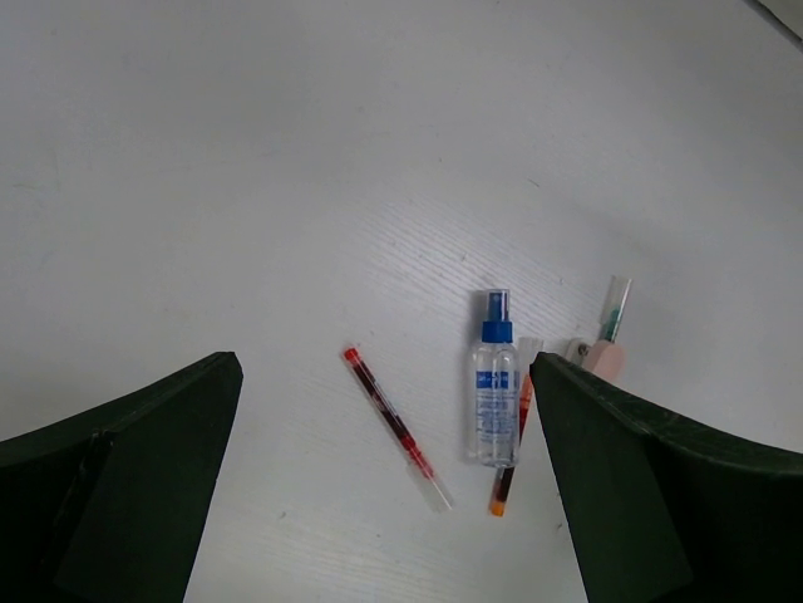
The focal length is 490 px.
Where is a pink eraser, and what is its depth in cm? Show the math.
Pixel: (604, 361)
Endpoints: (588, 350), (622, 367)
Size in pixels = √((622 - 588)² + (367 - 350)²) = 38 px
Actual size ≈ 2.8 cm
Distance = focal length × actual size / size in pixels = 490 × 2.8 / 38 = 36.1 cm
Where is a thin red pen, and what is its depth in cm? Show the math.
Pixel: (353, 357)
Endpoints: (346, 349), (447, 508)
Size in pixels = √((447 - 346)² + (508 - 349)²) = 188 px
Actual size ≈ 14.5 cm
Distance = focal length × actual size / size in pixels = 490 × 14.5 / 188 = 37.8 cm
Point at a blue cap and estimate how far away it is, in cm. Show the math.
Pixel: (497, 327)
Endpoints: (497, 289), (497, 342)
Size in pixels = 342 - 289 = 53 px
Actual size ≈ 3.9 cm
Distance = focal length × actual size / size in pixels = 490 × 3.9 / 53 = 36.1 cm
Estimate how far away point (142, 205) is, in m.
0.315
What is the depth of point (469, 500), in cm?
37.7
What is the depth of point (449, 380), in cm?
37.4
